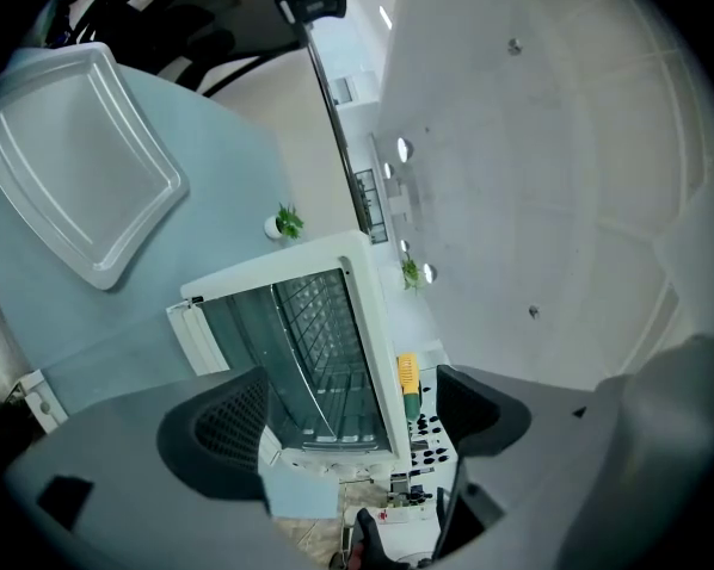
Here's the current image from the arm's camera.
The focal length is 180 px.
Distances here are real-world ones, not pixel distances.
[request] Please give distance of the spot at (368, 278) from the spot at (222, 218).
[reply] About 33.6cm
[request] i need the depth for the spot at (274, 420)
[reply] About 28.0cm
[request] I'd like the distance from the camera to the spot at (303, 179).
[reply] About 64.7cm
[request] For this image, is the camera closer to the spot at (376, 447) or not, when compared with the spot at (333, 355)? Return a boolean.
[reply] True
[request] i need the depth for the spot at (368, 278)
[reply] About 15.4cm
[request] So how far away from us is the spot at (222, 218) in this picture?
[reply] About 29.7cm
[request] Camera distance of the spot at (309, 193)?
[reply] About 67.2cm
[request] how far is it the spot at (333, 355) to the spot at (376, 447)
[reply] About 26.3cm
